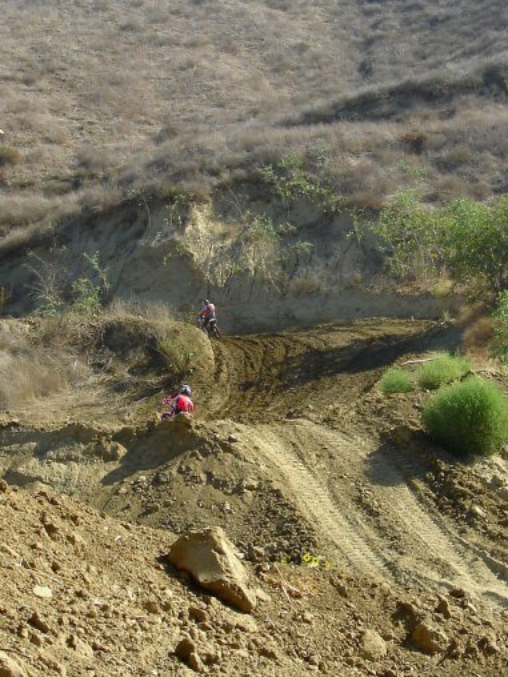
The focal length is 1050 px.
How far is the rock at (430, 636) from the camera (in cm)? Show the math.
Opposite edges: (409, 631), (446, 649)
True size: about 26.0 cm
Apparent size = sqrt((446 - 409)^2 + (649 - 631)^2) = 41 px
Distance = focal length * true size / apparent size = 1050 * 26.0 / 41 = 665.9 cm
